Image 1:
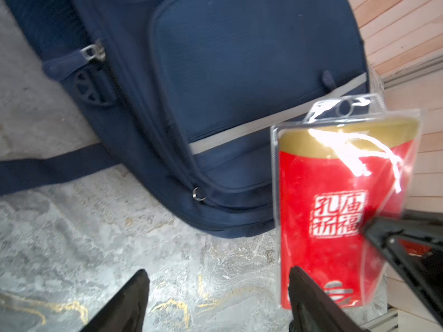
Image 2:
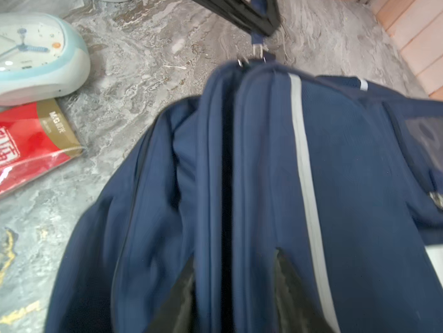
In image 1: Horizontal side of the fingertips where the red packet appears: right
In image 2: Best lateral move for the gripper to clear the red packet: right.
